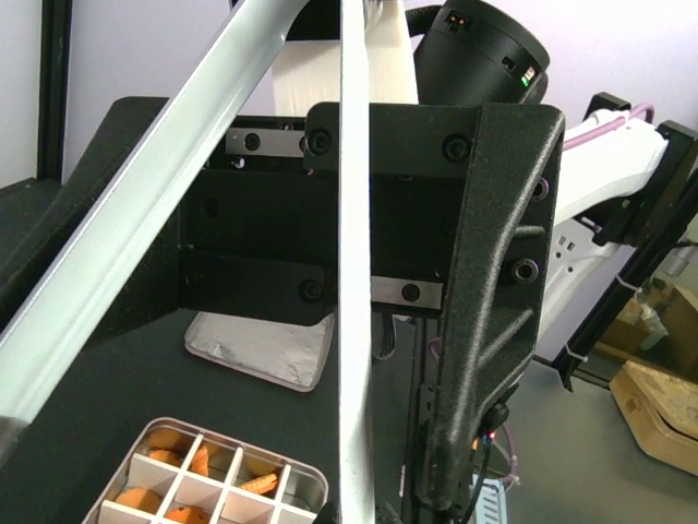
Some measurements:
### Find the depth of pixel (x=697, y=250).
729 mm

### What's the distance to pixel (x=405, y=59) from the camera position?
157 mm

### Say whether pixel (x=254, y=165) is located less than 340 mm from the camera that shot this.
yes

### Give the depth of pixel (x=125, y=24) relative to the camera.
758 mm

